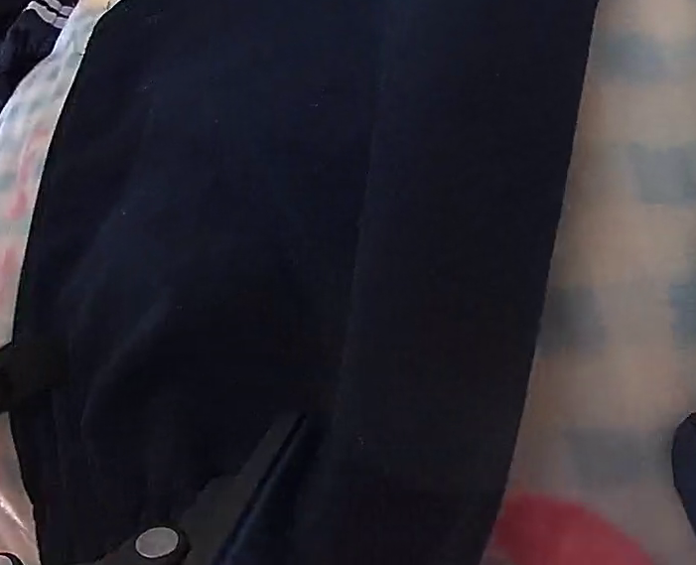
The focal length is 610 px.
Operator: The surface at column 566, row 265 or the surface at column 141, row 461: which one is farther away from the camera?
A. the surface at column 141, row 461 B. the surface at column 566, row 265
Robot: A
Operator: How far back from the lens is the surface at column 228, row 143?
A. 17 cm B. 30 cm C. 9 cm
Robot: A
Operator: Distance between the surface at column 141, row 461 and the surface at column 249, row 367 please
A. 7 cm B. 4 cm
Robot: B
Operator: How far are the surface at column 56, row 133 and the surface at column 566, row 265 from each other?
A. 21 cm B. 37 cm C. 12 cm
Robot: A
